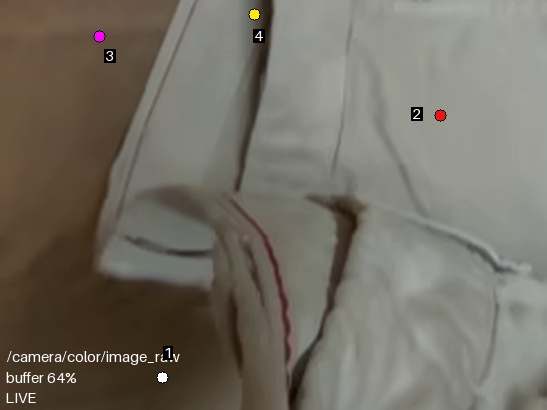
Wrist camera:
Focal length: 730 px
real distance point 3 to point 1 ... 16.1 cm.
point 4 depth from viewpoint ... 33.0 cm.
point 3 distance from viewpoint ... 33.9 cm.
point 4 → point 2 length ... 9.7 cm.
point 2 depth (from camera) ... 33.7 cm.
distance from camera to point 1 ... 34.4 cm.
